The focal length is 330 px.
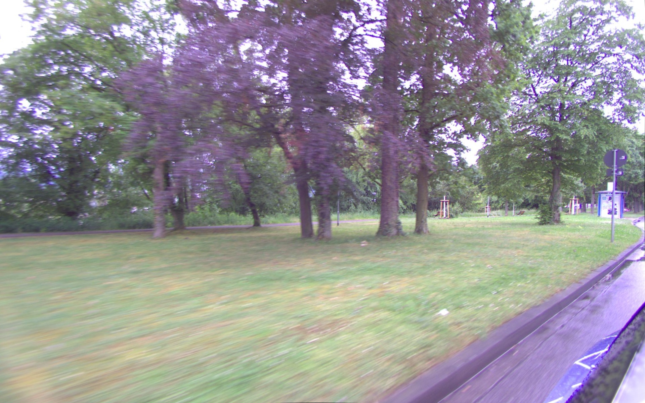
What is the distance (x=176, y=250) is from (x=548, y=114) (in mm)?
18844

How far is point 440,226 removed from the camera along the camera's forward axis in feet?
64.4

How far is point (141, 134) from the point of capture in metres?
6.02

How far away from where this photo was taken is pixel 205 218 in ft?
81.4

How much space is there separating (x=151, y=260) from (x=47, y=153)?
65.4 feet

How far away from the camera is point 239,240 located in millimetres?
13566

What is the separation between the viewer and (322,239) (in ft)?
38.1

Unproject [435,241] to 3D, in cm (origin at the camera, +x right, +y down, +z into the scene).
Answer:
(365, 130, 1034)

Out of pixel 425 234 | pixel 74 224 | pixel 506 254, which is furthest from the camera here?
pixel 74 224

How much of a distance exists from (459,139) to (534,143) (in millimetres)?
8320

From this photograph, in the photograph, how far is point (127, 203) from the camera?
2562 centimetres

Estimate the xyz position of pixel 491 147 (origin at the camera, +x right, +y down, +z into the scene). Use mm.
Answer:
(10890, -3043, 20930)

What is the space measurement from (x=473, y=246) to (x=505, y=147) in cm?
1857

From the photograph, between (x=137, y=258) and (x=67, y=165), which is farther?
(x=67, y=165)

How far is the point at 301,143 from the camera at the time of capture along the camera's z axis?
23.0ft

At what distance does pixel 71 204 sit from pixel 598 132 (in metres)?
29.8

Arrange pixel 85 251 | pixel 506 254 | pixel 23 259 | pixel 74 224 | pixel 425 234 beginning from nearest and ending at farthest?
1. pixel 506 254
2. pixel 23 259
3. pixel 85 251
4. pixel 425 234
5. pixel 74 224

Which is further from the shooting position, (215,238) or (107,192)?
(107,192)

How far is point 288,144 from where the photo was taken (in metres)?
7.63

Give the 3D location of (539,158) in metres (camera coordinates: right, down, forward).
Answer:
(13.84, -2.39, 20.92)

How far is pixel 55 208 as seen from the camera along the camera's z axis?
76.9ft

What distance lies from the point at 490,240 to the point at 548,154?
41.9ft

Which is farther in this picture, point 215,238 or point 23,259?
point 215,238
